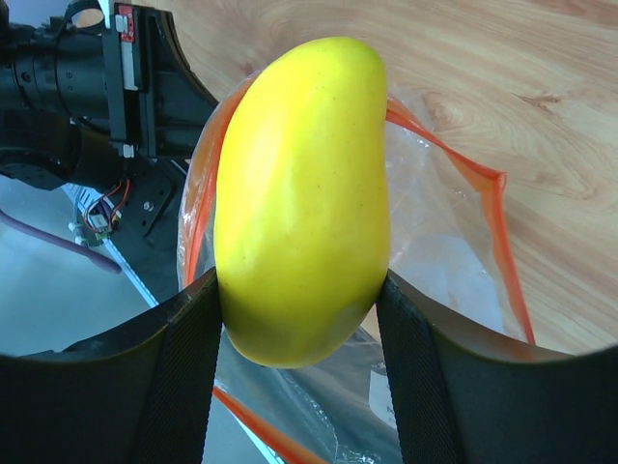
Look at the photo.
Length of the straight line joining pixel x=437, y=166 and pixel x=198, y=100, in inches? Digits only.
7.2
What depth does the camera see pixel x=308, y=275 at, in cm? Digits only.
10.6
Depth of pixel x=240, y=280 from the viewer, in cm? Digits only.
11.3
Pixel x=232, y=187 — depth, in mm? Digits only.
113
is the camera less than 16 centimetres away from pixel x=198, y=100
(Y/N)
N
